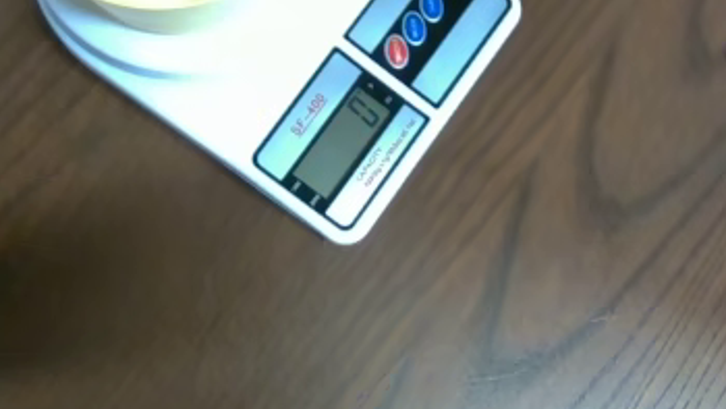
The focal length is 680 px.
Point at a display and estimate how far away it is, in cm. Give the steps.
Pixel: (357, 123)
Endpoints: (309, 185), (374, 99)
Size in the image = sqrt((374 - 309)**2 + (185 - 99)**2) = 108 px
Physical size ~ 5.1 cm
Distance from the camera = focal length * physical size / size in the image = 680 * 5.1 / 108 = 32.1 cm
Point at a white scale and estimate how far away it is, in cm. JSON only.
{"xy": [312, 86], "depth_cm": 30.8}
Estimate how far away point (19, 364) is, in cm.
31.0
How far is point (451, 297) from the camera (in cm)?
32.0
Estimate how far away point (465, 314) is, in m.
0.319
